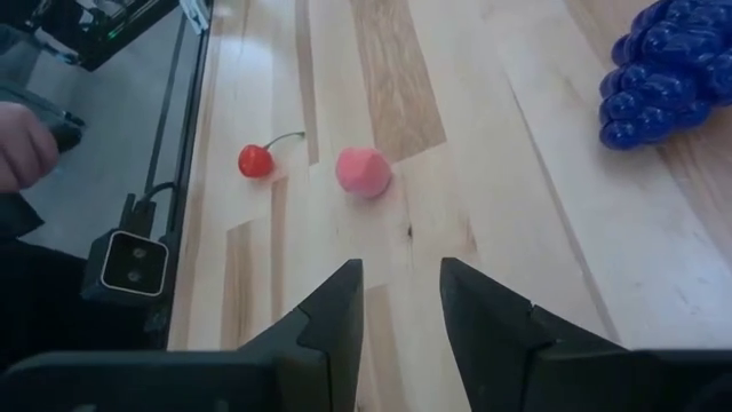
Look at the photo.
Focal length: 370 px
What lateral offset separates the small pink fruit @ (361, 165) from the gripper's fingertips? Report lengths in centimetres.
Should be 1.4 centimetres left.
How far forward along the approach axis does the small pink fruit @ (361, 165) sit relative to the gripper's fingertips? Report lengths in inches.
The small pink fruit @ (361, 165): 4.4 inches.
